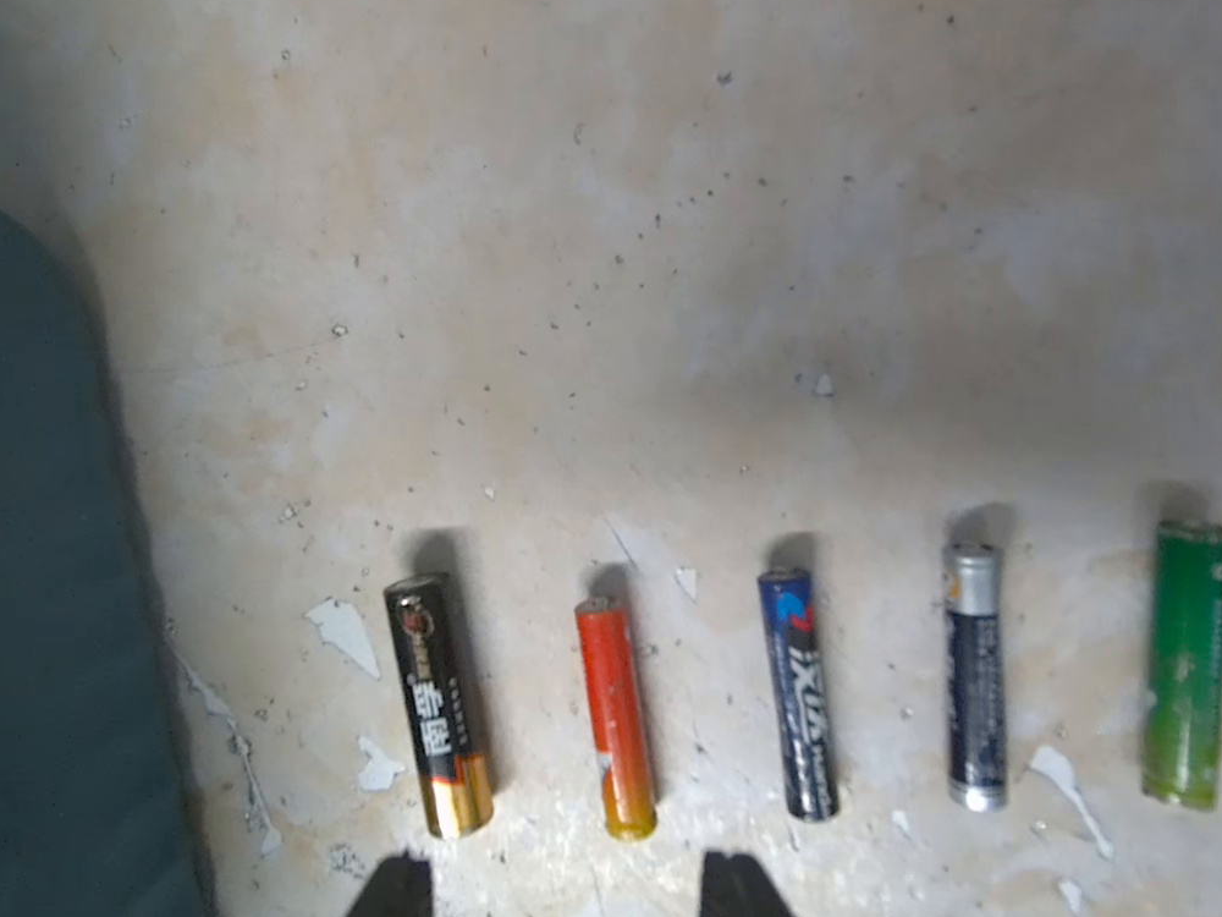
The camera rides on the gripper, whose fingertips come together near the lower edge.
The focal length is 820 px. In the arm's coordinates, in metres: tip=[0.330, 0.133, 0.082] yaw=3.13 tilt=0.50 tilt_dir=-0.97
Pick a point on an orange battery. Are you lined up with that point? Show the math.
Orange battery: pixel (615, 713)
Going straight down, the gripper lands at: (664, 689)
Gap right in the image ≈ -0.008 m
Gap up in the image ≈ -0.002 m
Image right, in the arm's axes = (cos(yaw), sin(yaw)) = (cos(3.13), sin(3.13)) = (-1.000, 0.012)
Image up, in the arm's axes = (-sin(yaw), cos(yaw)) = (-0.012, -1.000)
Move = gap right × image right + gap up × image up = -0.008 × (-1.000, 0.012) + (-0.002) × (-0.012, -1.000) = (0.008, 0.002) m
Target = tip + move = (0.330, 0.133) + (0.008, 0.002) = (0.338, 0.135) m
Length of the move = √(0.008² + 0.002²) = 0.008 m
Lined up (within 0.02 m)? 0.008 < 0.02, so yes
